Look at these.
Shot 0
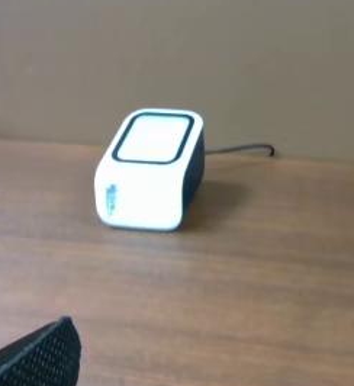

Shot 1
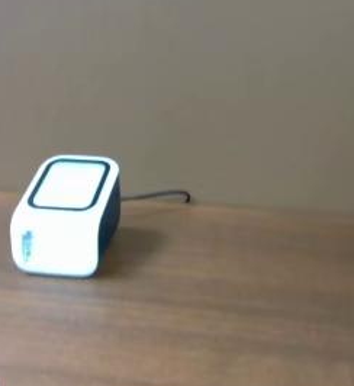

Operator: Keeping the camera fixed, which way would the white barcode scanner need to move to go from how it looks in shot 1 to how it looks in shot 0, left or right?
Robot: right
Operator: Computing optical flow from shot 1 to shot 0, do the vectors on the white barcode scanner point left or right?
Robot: right
